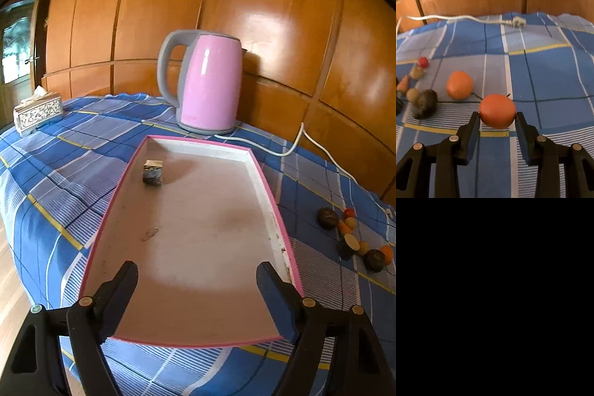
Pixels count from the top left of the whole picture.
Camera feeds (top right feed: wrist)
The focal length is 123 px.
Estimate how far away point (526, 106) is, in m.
0.162
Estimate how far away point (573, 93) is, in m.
0.169
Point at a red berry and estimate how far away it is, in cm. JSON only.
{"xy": [423, 61], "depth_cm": 21.6}
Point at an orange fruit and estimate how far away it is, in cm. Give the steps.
Location: (497, 111)
Edge pixels: (493, 128), (501, 94)
Size in pixels = √((501 - 493)² + (128 - 94)²) = 35 px
True size ≈ 3.6 cm
Depth = focal length × true size / size in pixels = 123 × 3.6 / 35 = 12.7 cm
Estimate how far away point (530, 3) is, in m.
0.354
